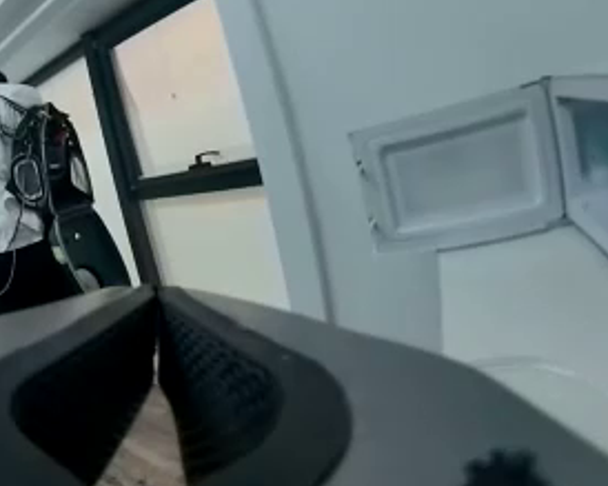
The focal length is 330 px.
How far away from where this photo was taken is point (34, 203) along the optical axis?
0.890 meters

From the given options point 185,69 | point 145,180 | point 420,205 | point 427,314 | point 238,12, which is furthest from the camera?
point 145,180

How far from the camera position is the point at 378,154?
62.1 cm

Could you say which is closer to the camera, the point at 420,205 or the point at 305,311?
the point at 420,205

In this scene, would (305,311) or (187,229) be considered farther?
(187,229)

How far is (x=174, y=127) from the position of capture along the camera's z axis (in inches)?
53.13

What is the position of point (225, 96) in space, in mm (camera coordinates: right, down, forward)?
(-283, -564, 1218)

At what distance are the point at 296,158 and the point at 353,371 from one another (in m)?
0.889

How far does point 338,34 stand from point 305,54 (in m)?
0.102

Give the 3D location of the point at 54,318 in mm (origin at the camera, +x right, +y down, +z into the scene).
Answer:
(-62, 25, 76)

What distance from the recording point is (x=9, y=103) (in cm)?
81.1

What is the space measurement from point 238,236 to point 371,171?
35.32 inches

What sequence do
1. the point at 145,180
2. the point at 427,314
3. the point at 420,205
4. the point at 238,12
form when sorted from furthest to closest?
the point at 145,180, the point at 427,314, the point at 238,12, the point at 420,205

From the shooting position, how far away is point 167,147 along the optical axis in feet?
4.601

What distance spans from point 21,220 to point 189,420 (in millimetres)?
1182

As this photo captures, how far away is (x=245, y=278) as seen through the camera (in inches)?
59.37

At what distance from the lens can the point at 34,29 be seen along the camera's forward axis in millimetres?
1026

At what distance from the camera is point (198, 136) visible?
52.45 inches

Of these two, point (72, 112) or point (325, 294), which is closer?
point (325, 294)

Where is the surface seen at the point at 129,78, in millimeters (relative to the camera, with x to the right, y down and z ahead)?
(-793, -759, 1310)

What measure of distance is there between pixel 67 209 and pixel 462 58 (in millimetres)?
1263

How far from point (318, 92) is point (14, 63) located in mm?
1804

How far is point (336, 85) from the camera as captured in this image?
0.840 meters
